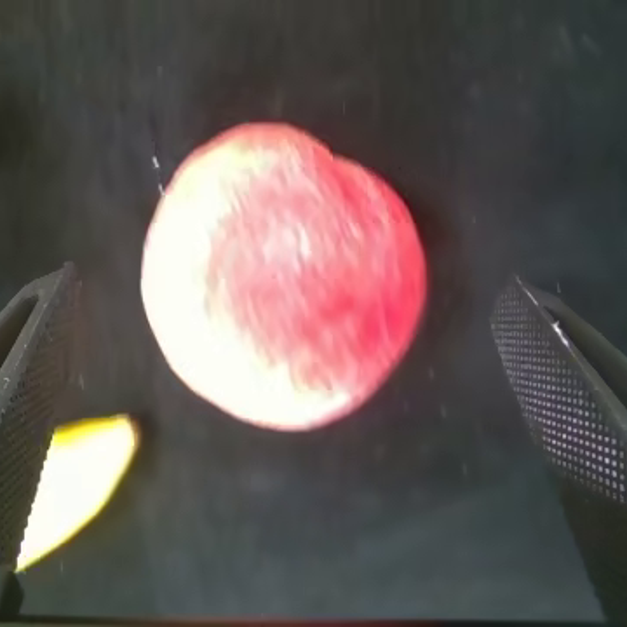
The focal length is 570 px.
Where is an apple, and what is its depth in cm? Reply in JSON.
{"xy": [286, 267], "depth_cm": 10.5}
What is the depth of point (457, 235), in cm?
16.3
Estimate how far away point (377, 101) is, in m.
0.15
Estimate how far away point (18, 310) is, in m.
0.11
